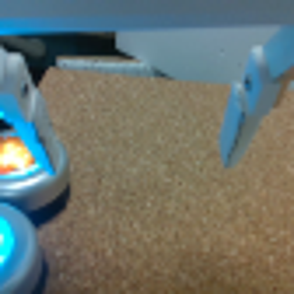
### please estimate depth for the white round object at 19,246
189mm

